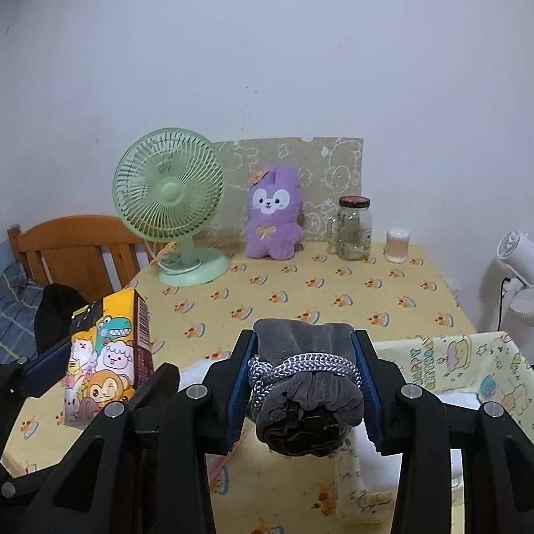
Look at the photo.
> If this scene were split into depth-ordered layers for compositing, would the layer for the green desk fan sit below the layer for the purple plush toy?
no
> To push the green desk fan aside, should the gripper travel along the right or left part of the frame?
left
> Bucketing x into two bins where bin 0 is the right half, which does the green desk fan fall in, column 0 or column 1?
column 1
